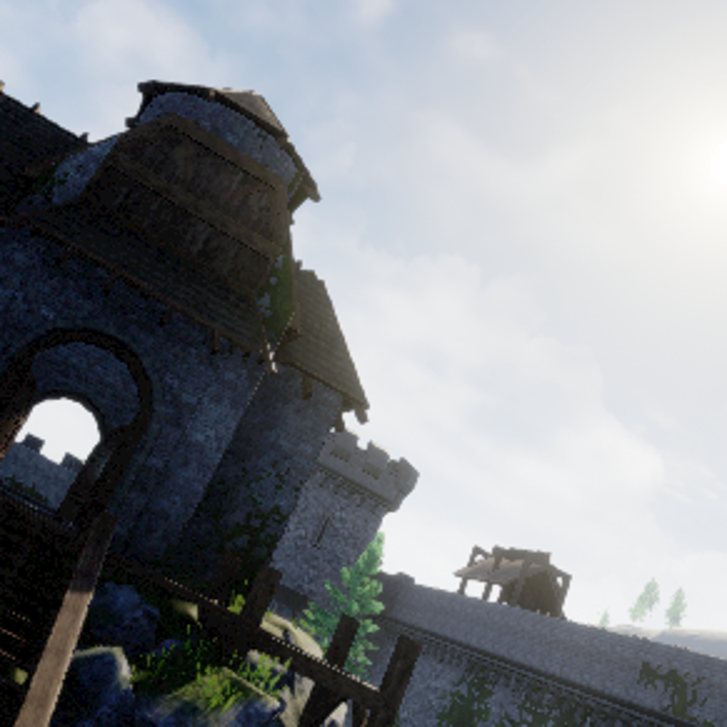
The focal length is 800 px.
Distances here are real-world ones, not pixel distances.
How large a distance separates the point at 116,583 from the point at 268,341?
5.94 meters

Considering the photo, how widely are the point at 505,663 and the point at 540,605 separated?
24.0ft

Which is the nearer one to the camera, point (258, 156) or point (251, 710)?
point (251, 710)

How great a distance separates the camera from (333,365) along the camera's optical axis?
21649 mm

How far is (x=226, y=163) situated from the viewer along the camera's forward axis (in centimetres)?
1829

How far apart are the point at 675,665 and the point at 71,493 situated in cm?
2436

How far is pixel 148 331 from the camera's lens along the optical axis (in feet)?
55.9

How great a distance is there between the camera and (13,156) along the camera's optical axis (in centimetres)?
1961

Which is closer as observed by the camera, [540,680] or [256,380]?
[256,380]

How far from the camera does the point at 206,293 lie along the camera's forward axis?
56.7ft

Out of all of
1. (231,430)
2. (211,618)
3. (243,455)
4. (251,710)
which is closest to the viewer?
(251,710)

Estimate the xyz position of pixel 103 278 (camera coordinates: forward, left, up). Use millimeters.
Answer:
(16832, 5650, 1904)

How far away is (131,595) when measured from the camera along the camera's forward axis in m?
13.9

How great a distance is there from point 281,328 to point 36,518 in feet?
22.6

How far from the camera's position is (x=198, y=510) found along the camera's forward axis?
785 inches

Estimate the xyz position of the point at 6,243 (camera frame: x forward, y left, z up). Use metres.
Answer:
(16.10, 7.50, 2.56)

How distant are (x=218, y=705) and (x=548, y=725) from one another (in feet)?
104

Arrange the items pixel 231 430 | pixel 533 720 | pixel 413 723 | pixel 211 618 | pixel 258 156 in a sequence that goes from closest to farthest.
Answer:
1. pixel 211 618
2. pixel 231 430
3. pixel 258 156
4. pixel 533 720
5. pixel 413 723

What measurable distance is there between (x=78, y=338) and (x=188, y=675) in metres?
7.25

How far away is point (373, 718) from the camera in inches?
600

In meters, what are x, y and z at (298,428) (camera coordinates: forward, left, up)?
(21.20, 1.78, -1.55)

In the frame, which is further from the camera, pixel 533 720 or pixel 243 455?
pixel 533 720

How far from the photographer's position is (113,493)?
16.3 metres
